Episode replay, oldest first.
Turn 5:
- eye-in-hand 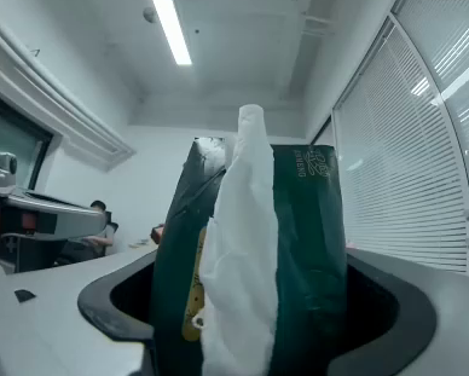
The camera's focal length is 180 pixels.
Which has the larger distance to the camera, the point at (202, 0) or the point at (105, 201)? the point at (105, 201)
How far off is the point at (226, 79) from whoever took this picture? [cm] ~280cm
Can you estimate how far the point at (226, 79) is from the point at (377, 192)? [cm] ~285cm
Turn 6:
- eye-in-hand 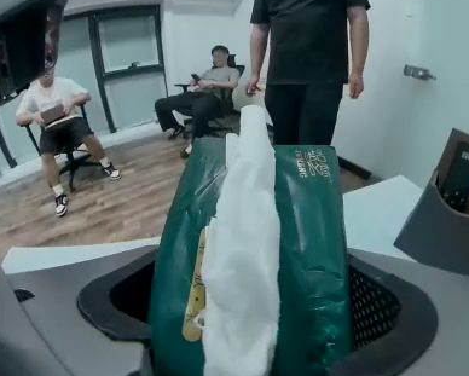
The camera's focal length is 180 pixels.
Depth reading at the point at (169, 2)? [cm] ~152cm
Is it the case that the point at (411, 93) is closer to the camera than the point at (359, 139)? yes
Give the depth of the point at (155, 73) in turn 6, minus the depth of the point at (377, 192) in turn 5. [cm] 120cm
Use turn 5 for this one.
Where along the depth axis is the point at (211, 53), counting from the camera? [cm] ~227cm
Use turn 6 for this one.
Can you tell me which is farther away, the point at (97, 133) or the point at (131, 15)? the point at (97, 133)
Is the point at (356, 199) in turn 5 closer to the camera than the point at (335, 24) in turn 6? no
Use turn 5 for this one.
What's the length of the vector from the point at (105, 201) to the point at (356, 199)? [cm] ~335cm
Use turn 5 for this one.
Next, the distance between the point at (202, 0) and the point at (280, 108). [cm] ~206cm
